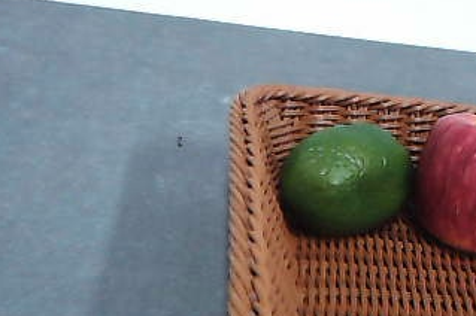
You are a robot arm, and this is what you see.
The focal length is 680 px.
<question>Say the depth of the lime. Give it in centimetres. Just the number.</question>
<answer>33.6</answer>
<question>For a 3.3 cm opening, is the lime narrow enough? Return a boolean.</question>
<answer>False</answer>
<question>what is distance of the basket to the camera
Give it in centimetres. Just the number.</question>
<answer>32.5</answer>
<question>how far is it the basket at (303, 291) to the lime at (346, 175)
Give it in centimetres. Just the number.</question>
<answer>6.2</answer>
